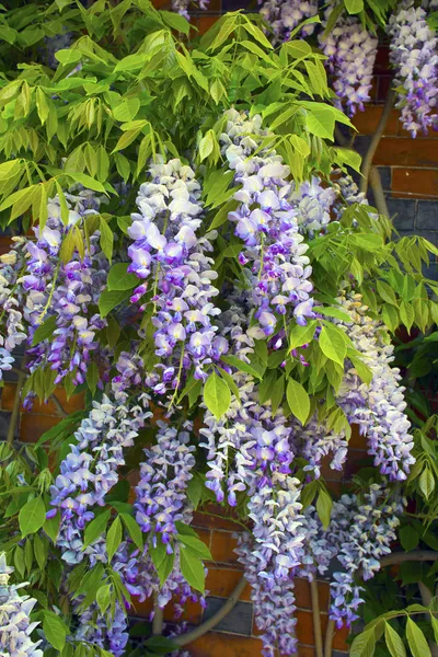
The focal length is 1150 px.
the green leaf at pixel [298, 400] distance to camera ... 1.59 m.
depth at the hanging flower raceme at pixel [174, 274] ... 1.49 m.
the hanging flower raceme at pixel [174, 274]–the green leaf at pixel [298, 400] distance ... 0.26 m.
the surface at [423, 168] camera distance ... 2.17 m.
